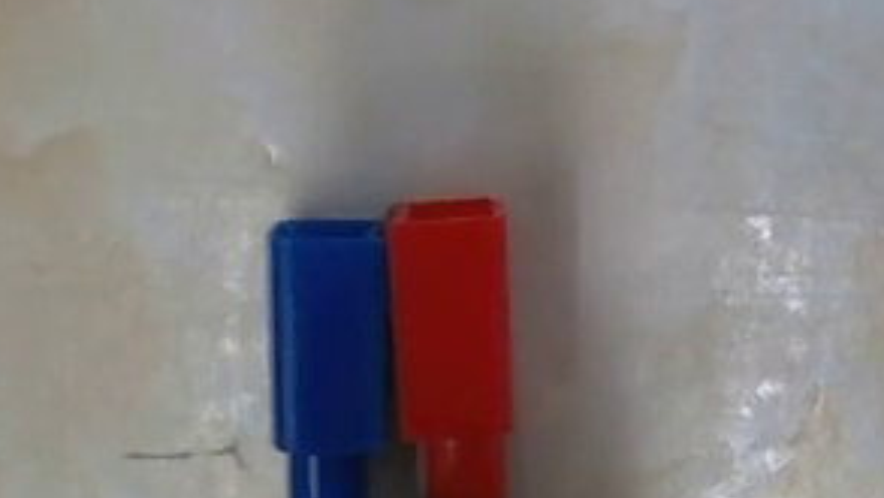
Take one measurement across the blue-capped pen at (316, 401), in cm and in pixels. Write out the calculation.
Actual span ≈ 1.2 cm
Edge pixels: (273, 401), (387, 401)
Span in the image = 387 - 273 = 114 px
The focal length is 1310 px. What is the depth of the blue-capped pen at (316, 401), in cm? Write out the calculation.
Depth = focal length * actual span / span in the image = 1310 * 1.2 / 114 = 13.8 cm
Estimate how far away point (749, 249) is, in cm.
14.5
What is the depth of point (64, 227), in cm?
14.1
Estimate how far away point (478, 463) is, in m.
0.139
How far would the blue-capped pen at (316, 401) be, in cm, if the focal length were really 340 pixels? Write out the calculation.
Depth = focal length * actual span / span in the image = 340 * 1.2 / 114 = 3.6 cm
